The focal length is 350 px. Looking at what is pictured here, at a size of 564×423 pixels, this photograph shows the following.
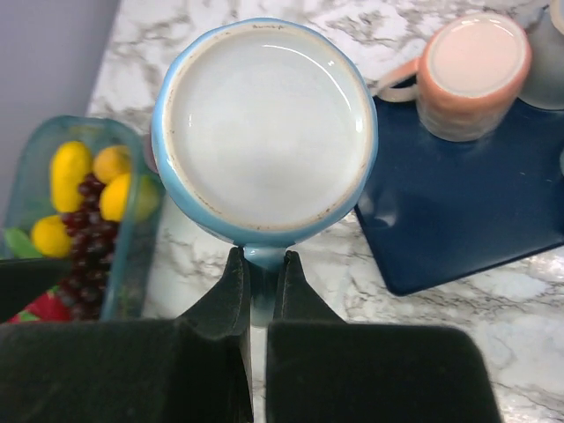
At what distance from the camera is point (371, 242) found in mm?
378

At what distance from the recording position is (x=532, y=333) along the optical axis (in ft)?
1.029

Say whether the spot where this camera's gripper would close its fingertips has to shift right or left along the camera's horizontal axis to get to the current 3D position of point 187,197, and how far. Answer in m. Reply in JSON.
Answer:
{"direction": "left", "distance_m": 0.025}

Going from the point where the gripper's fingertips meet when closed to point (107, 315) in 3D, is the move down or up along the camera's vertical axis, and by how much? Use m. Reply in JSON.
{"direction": "down", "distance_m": 0.104}

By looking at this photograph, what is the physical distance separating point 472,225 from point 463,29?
0.586ft

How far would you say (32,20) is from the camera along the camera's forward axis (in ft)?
1.742

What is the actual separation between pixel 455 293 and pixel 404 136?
17.3 centimetres

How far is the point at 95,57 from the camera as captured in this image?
0.626 m

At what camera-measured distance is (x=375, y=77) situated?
0.402 m

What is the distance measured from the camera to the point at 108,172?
48.3cm

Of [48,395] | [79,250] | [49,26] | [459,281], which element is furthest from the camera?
[49,26]

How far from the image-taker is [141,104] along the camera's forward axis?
552mm

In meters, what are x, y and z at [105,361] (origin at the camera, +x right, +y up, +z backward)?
(-0.017, -0.014, -0.032)

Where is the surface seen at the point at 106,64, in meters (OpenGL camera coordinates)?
(-0.312, 0.260, -0.599)

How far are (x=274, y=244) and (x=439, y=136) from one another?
0.303 metres

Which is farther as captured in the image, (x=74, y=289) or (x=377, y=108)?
(x=74, y=289)

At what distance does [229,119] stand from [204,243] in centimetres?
37.4

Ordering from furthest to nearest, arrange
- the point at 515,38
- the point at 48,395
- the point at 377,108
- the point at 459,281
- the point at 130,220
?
the point at 130,220
the point at 377,108
the point at 459,281
the point at 515,38
the point at 48,395

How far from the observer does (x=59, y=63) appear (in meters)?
0.579

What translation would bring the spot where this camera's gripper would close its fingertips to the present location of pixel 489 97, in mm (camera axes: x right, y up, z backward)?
(169, 112, -123)

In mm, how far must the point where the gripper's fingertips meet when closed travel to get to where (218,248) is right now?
324

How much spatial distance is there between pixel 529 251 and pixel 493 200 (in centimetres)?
5.6

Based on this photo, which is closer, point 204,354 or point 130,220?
point 204,354

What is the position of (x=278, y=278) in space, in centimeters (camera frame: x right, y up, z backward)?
(-0.2, -2.0, -10.9)

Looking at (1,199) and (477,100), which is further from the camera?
(1,199)

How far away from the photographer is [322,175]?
118mm

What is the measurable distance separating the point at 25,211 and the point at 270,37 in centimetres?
57.5
